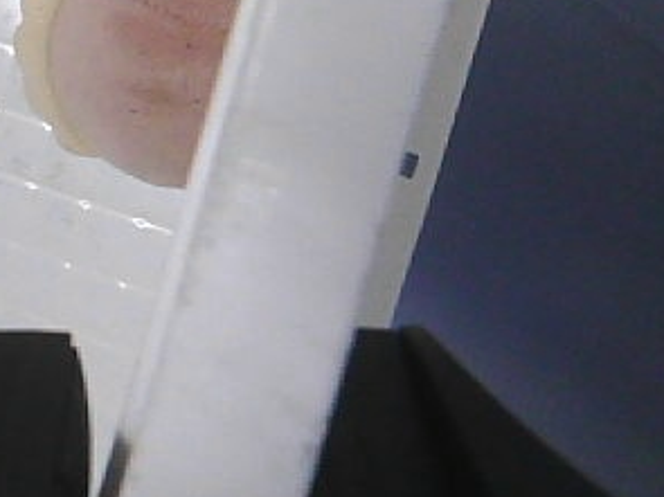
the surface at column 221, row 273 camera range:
3.4in
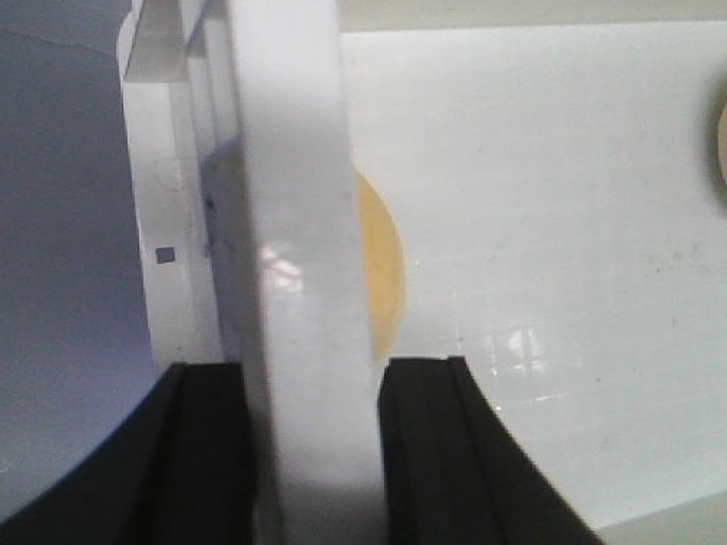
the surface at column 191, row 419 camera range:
3.7in
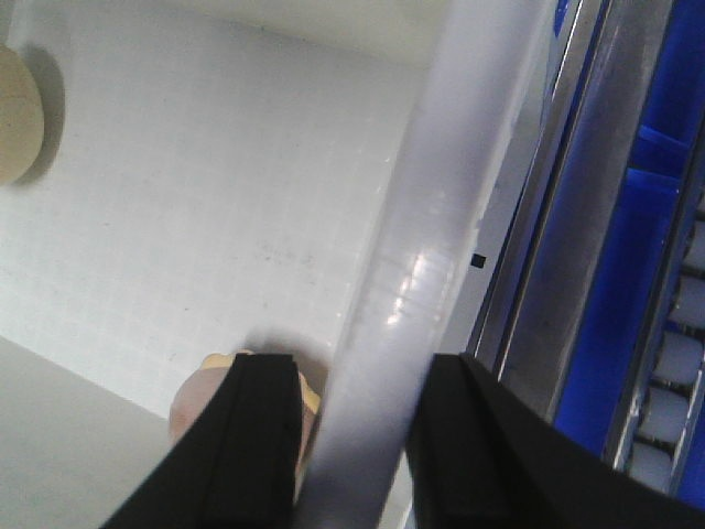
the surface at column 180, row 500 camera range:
2.8in
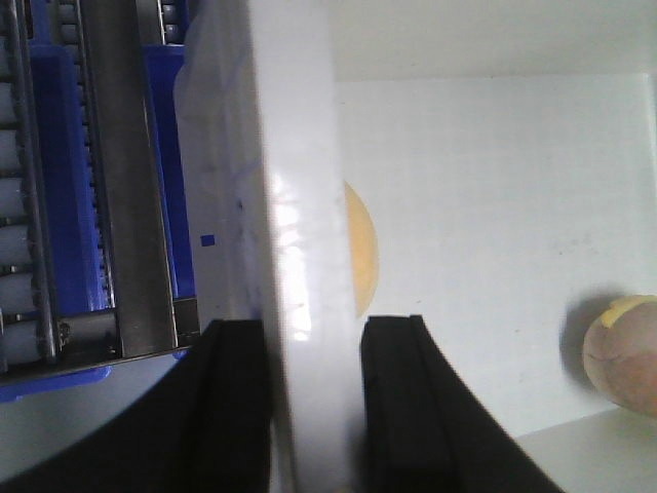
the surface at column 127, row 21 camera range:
14.4in
